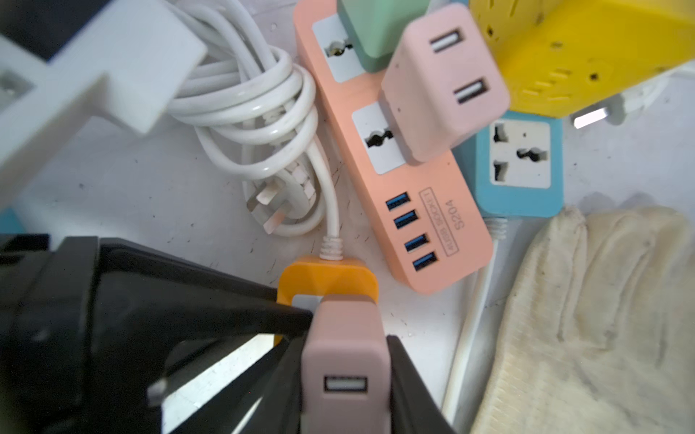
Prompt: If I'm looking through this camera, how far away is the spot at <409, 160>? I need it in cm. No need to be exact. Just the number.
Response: 12

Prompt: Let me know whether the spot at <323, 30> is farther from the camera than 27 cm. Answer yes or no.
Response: No.

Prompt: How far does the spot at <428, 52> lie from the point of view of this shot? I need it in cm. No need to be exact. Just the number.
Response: 8

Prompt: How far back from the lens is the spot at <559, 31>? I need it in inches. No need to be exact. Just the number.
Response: 3

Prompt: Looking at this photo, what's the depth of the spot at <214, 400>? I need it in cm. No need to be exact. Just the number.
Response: 8

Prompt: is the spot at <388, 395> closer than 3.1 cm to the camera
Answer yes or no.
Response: No.

